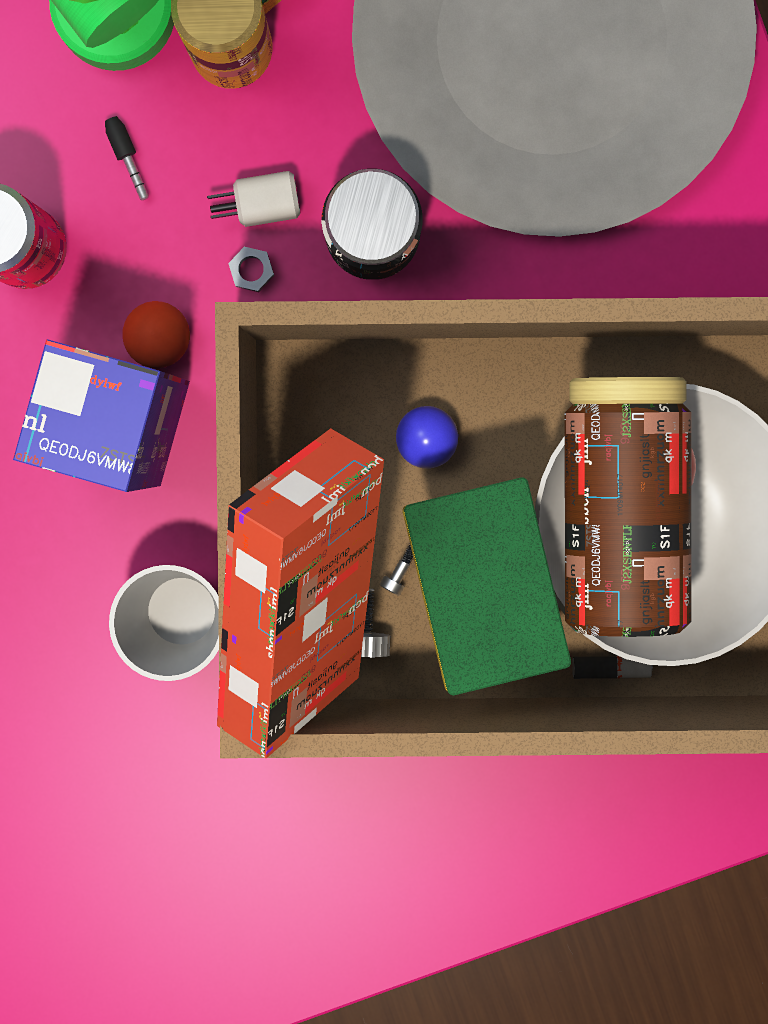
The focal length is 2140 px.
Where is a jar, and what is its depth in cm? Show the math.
Pixel: (372, 223)
Opposite edges: (322, 224), (421, 224)
Size in pixels = 421 - 322 = 99 px
Actual size ≈ 5.9 cm
Distance = focal length * actual size / size in pixels = 2140 * 5.9 / 99 = 127.5 cm
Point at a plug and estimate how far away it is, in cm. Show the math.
Pixel: (125, 152)
Opposite edges: (110, 118), (145, 199)
Size in pixels = sqrt((145 - 110)^2 + (199 - 118)^2) = 88 px
Actual size ≈ 5.6 cm
Distance = focal length * actual size / size in pixels = 2140 * 5.6 / 88 = 136.2 cm
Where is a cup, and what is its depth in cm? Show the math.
Pixel: (165, 623)
Opposite edges: (164, 565), (164, 680)
Size in pixels = 680 - 565 = 115 px
Actual size ≈ 7.0 cm
Distance = focal length * actual size / size in pixels = 2140 * 7.0 / 115 = 130.3 cm
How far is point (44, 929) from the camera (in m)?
1.397
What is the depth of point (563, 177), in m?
1.374
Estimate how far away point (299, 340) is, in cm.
138.3
